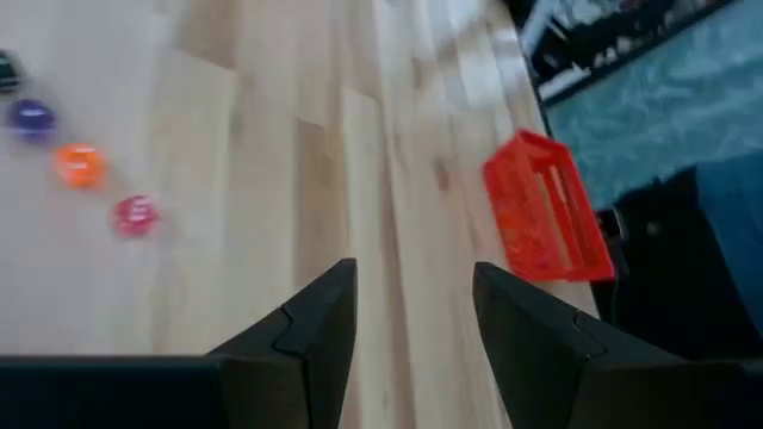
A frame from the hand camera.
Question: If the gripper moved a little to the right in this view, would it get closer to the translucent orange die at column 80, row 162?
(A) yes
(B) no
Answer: B

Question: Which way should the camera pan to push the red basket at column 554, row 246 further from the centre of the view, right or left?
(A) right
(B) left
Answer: B

